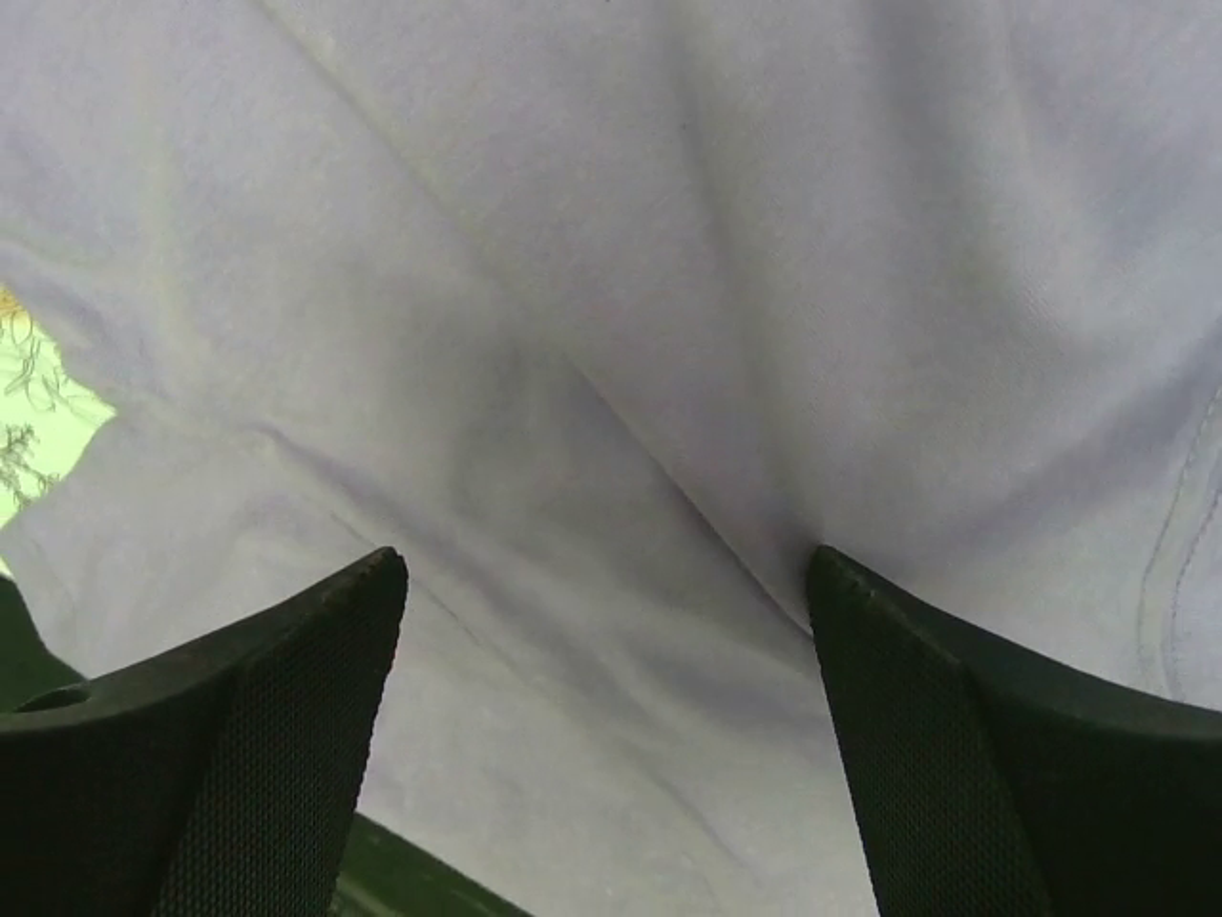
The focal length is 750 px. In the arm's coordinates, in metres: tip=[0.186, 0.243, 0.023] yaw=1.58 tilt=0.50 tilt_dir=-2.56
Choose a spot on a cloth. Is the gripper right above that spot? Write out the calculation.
Cloth: at (600, 306)
Spot straight below the gripper: (623, 529)
Offset right in the picture: about -0.004 m
Offset up in the picture: about 0.048 m
Picture right, in the arm's axes = (cos(yaw), sin(yaw)) = (cos(1.58), sin(1.58)) = (-0.009, 1.000)
Picture up, in the arm's axes = (-sin(yaw), cos(yaw)) = (-1.000, -0.009)
Move = offset right * picture right + offset up * picture up = -0.004 * (-0.009, 1.000) + 0.048 * (-1.000, -0.009) = (-0.048, -0.004) m
New position = tip + move = (0.186, 0.243) + (-0.048, -0.004) = (0.138, 0.239) m
Length of the move = sqrt((-0.048)^2 + (-0.004)^2) = 0.048 m
Lined up (within 0.02 m)? 0.048 >= 0.02, so no
